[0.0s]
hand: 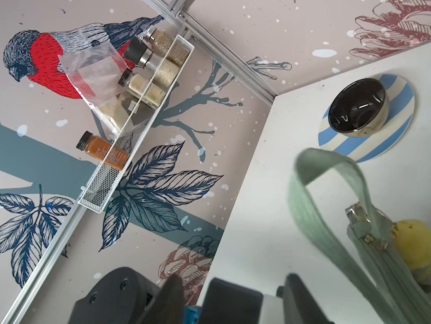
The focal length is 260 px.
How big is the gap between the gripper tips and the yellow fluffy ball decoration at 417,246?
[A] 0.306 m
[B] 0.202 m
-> A
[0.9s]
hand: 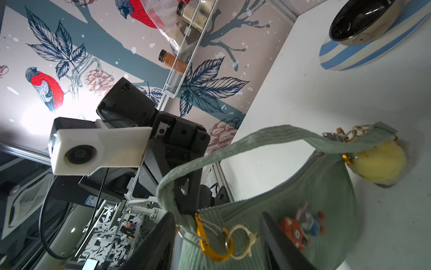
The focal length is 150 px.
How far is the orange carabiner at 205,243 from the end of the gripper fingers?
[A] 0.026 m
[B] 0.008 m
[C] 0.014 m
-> A
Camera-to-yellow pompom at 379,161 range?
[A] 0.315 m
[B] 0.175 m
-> B
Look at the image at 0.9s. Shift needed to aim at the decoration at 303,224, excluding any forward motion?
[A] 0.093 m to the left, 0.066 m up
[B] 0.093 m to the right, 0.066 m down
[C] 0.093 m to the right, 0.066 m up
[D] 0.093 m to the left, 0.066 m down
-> B
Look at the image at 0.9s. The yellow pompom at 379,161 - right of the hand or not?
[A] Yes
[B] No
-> A
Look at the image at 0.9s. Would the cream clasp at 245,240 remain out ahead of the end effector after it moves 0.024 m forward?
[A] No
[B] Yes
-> A
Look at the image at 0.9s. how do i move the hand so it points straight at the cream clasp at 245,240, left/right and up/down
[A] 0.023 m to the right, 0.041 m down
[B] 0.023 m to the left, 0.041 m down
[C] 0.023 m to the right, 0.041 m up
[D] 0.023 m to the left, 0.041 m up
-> A
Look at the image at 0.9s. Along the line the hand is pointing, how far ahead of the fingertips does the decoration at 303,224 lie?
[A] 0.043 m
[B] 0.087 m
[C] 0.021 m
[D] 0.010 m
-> A
